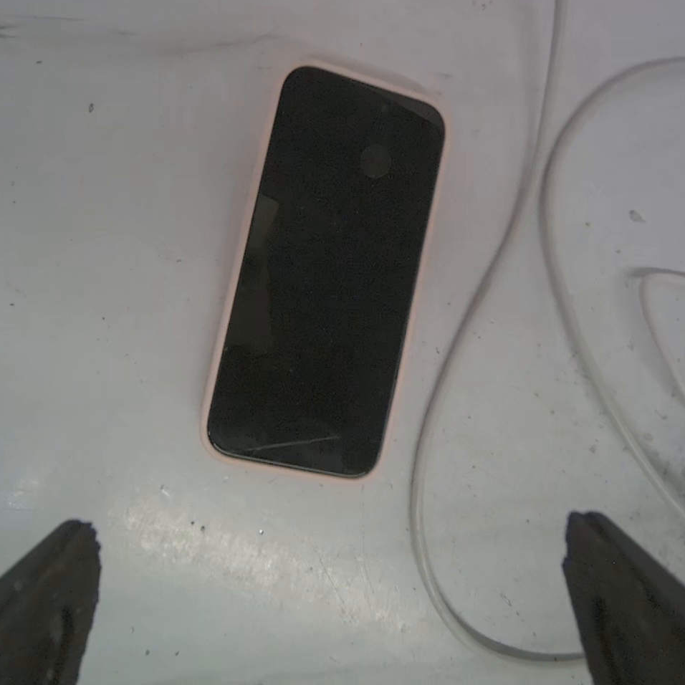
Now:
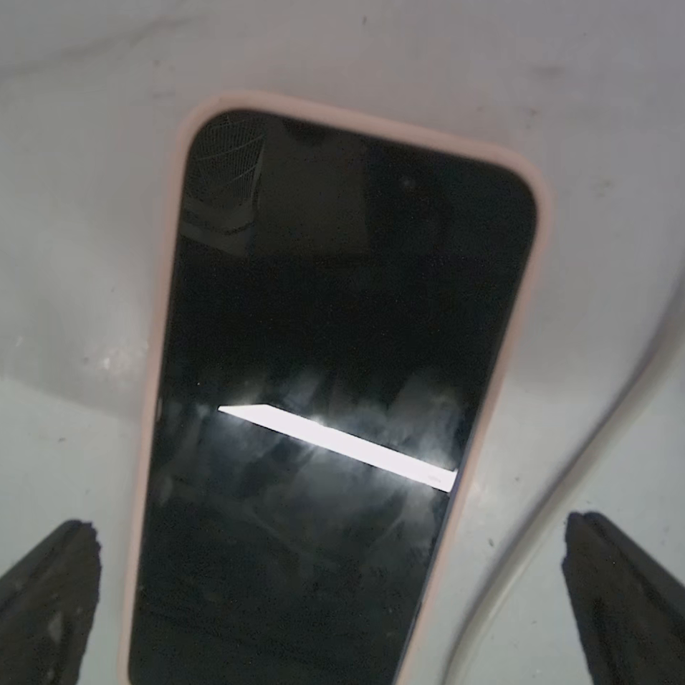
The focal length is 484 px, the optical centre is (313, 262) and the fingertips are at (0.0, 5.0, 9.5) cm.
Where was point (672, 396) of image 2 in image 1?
[526, 251]
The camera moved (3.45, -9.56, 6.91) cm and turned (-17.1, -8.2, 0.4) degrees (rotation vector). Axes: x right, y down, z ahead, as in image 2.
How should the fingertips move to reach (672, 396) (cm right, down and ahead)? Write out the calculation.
In image 1: (526, 251)
Lens distortion: small
Corrected for the turn = (526, 251) rotated by (17.1, 8.2, -0.4) degrees = (630, 91)
Disparity in y = 91 - 396 = -305 px
Pixels from centre = 91 - 262 = -171 px
Depth = (focal length · move down - pixels from centre · move ahead) / disparity = (484 · (-9.56) - (-171) · 6.91) / (-305) = (-4627.04 - (-1181.61)) / (-305) = -3445.43 / (-305) = 11.3 cm
Right of the camera ≈ 8.4 cm
Down from the camera ≈ 2.9 cm
Offset = (right, down, depth) - fingertips = (8.4, 2.9, 11.3) - (0.0, 5.0, 9.5) = (8.4, -2.1, 1.8) cm
Between the fingers? no
